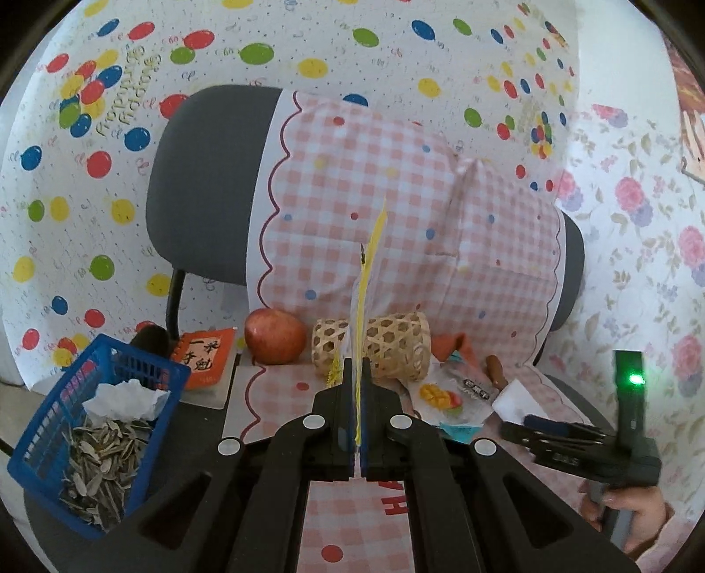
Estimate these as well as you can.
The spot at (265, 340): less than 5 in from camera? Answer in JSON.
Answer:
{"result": false}
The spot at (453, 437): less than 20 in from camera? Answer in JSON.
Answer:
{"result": true}
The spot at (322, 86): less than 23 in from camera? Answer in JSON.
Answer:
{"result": true}
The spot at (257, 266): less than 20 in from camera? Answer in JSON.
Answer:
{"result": true}
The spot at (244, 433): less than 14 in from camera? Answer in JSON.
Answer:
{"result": true}
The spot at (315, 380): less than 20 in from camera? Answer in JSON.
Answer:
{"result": true}
